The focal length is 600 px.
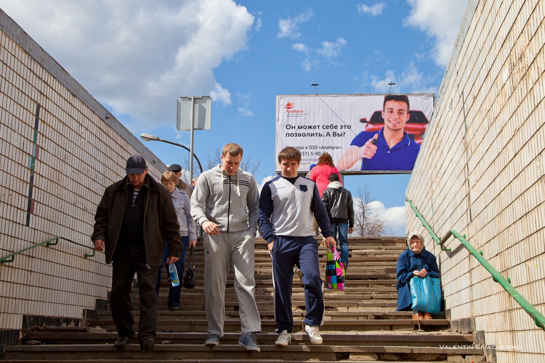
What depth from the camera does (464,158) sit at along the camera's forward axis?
5891 mm

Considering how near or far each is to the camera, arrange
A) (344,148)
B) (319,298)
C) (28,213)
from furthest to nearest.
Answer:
(344,148)
(28,213)
(319,298)

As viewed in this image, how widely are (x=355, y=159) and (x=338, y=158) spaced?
0.56 meters

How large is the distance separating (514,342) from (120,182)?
11.6ft

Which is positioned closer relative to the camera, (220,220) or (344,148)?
(220,220)

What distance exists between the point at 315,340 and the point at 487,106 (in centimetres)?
245

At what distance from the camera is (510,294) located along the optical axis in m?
4.02

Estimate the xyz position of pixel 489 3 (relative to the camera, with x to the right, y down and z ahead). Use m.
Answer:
(1.77, -1.45, 4.87)

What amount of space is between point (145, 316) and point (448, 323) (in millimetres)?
3298

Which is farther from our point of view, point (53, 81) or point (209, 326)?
point (53, 81)

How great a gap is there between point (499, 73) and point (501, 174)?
0.78 meters

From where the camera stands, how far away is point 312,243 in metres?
5.29

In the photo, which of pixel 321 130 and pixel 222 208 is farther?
pixel 321 130

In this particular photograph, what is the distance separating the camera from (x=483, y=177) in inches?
201

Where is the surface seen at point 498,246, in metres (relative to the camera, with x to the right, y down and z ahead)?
(1.76, 0.51, 4.65)

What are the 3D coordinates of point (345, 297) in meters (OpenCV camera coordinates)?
(0.93, 1.49, 7.67)

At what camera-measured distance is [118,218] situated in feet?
17.3

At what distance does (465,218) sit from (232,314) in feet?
9.56

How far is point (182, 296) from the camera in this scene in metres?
7.97

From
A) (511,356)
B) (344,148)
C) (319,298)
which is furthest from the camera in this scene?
(344,148)

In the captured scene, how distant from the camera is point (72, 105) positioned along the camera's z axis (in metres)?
7.48

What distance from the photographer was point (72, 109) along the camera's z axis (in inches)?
294

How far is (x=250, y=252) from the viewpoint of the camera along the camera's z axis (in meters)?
5.27
